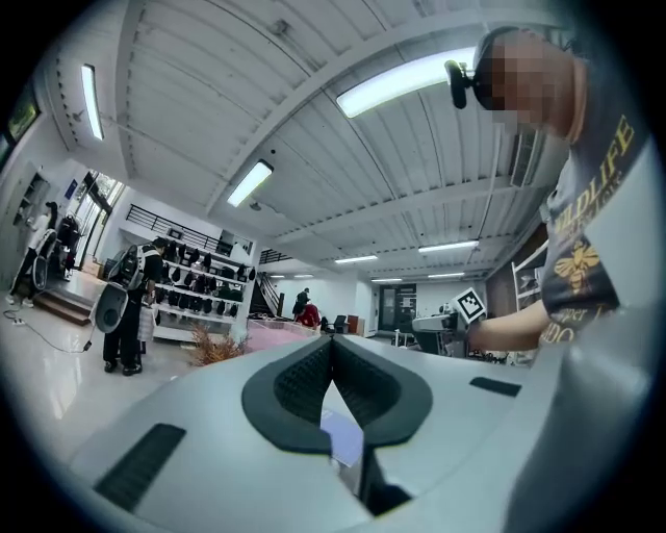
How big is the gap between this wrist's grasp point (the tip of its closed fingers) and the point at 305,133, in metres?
1.948

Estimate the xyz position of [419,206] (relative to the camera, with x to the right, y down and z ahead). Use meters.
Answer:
(1.292, -0.816, 2.037)

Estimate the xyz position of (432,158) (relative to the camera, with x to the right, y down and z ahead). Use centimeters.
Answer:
(118.4, -121.7, 144.9)

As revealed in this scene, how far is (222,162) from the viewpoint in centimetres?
173.2

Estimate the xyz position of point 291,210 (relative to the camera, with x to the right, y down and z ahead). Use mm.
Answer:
(-747, -990, 2863)

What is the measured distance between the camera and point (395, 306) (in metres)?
5.413

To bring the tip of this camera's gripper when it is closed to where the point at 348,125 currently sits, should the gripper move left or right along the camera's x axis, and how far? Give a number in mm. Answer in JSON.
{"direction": "right", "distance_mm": 162}

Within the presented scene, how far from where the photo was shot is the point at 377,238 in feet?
11.821

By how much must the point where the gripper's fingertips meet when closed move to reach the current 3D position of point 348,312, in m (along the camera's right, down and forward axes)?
(0.566, 1.652, 5.043)

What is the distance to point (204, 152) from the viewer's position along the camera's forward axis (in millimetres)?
1516

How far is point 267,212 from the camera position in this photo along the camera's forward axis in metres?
2.985

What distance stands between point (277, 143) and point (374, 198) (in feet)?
5.147

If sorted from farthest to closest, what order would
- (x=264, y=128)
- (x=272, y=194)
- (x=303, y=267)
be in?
(x=303, y=267), (x=272, y=194), (x=264, y=128)

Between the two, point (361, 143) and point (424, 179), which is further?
point (424, 179)

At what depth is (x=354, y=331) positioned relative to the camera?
5.194 metres

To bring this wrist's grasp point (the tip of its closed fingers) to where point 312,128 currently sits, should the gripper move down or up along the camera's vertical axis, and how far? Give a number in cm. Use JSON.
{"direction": "up", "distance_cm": 144.7}

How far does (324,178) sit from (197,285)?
2788 millimetres

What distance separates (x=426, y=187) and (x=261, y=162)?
7.013 ft

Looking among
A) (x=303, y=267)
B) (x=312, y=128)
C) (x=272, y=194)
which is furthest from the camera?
(x=303, y=267)

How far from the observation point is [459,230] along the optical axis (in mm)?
2695

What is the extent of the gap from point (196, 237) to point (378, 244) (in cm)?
829.4

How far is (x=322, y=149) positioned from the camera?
1583mm

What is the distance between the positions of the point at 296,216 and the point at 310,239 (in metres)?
1.065

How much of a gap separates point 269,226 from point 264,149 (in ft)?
6.977

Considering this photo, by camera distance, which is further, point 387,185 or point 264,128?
point 387,185

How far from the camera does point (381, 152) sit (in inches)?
60.28

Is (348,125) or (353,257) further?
(353,257)
